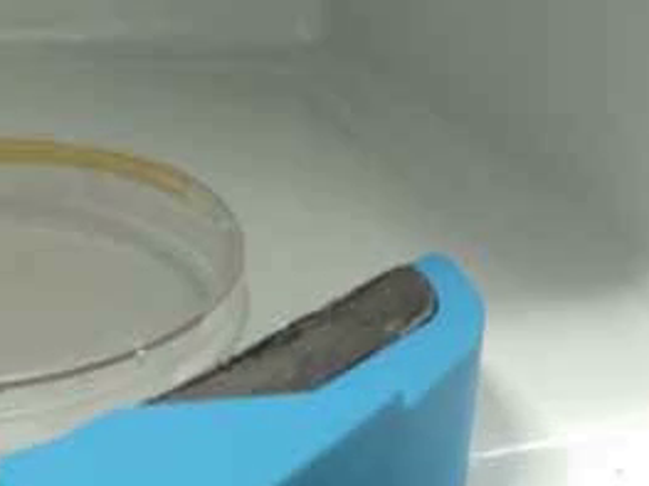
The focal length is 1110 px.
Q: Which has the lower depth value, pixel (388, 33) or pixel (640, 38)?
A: Measured from the camera, the closer of pixel (388, 33) and pixel (640, 38) is pixel (640, 38).
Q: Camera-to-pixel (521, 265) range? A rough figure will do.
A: The estimated depth of pixel (521, 265) from the camera is 23 centimetres.
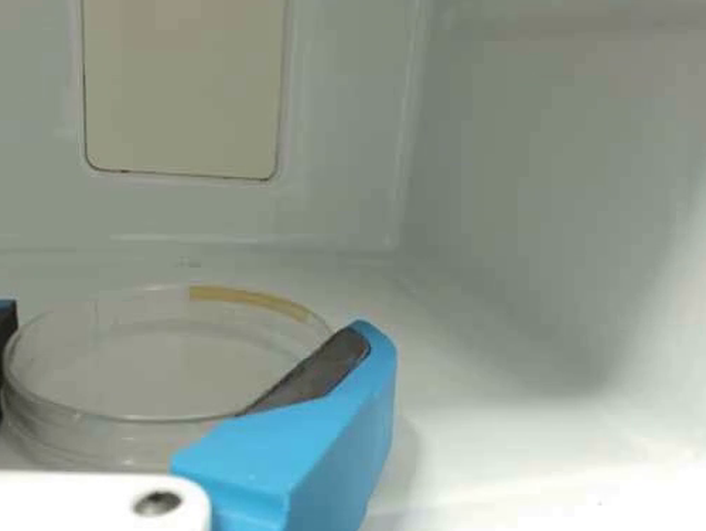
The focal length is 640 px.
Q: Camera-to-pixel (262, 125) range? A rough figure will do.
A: The estimated depth of pixel (262, 125) from the camera is 32 centimetres.
